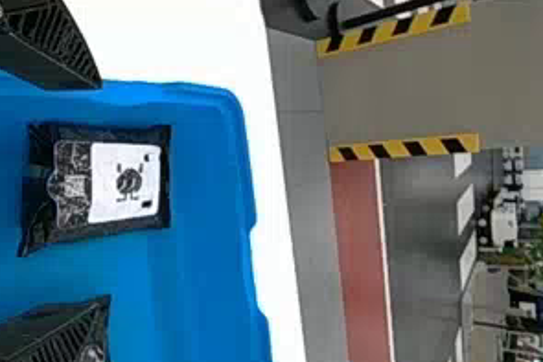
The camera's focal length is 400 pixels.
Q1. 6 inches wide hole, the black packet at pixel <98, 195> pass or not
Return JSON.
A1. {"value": true}

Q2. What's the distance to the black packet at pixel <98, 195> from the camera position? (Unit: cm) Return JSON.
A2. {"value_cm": 26.7}

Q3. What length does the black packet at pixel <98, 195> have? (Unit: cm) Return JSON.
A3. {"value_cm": 10.8}

